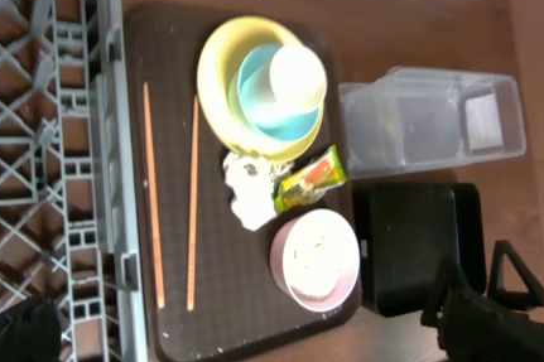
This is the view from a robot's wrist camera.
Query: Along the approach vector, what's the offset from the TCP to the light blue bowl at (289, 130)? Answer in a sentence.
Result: The gripper's remaining advance to be level with the light blue bowl at (289, 130) is 39.5 centimetres.
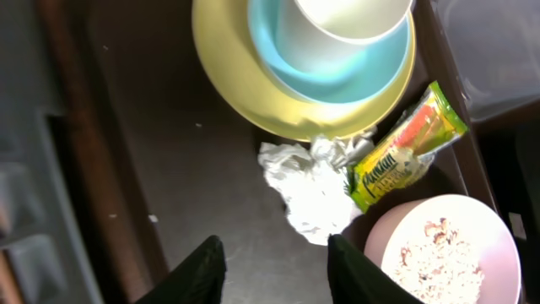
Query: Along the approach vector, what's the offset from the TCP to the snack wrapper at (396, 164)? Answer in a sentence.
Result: The gripper's remaining advance to be level with the snack wrapper at (396, 164) is 13.8 centimetres.
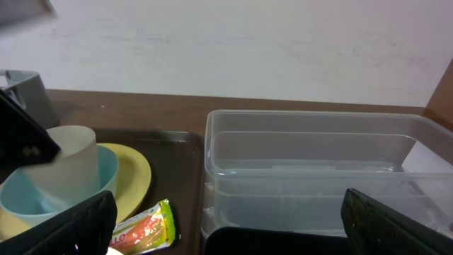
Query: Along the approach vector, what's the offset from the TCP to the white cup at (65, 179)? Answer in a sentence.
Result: The gripper's remaining advance to be level with the white cup at (65, 179) is 12.5 centimetres.
